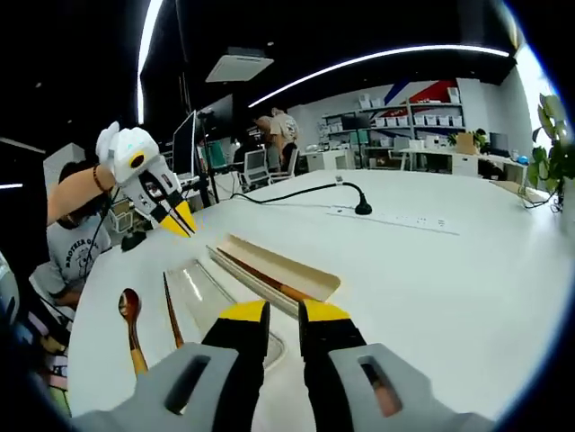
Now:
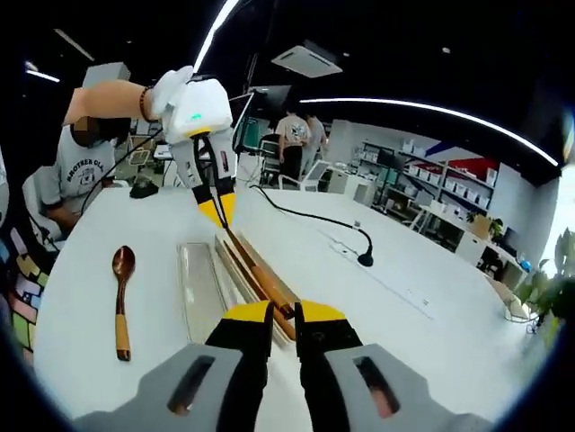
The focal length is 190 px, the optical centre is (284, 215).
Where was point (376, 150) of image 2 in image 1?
[338, 119]
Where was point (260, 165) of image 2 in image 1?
[238, 178]
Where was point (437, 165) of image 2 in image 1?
[399, 107]
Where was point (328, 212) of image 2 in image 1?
[309, 184]
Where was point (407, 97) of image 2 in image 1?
[343, 57]
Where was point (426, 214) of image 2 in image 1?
[410, 156]
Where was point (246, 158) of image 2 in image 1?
[221, 178]
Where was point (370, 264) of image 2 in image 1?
[369, 210]
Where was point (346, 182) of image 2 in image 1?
[323, 160]
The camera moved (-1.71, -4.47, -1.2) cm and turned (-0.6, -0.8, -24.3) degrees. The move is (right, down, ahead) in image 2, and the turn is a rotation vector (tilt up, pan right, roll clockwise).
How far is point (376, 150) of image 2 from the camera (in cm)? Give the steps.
Match in image 1: (338, 119)
Lens distortion: too large to triangulate
Estimated depth ~ 470.6 cm
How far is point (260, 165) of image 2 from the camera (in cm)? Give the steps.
Match in image 1: (238, 178)
Lens distortion: small
Without the rotation = (238, 178) rotated by (0.6, 0.8, 24.3) degrees = (260, 161)
Parallax in y = 161 - 165 = -4 px, too small to triangulate
Estimated depth ~ 203.0 cm
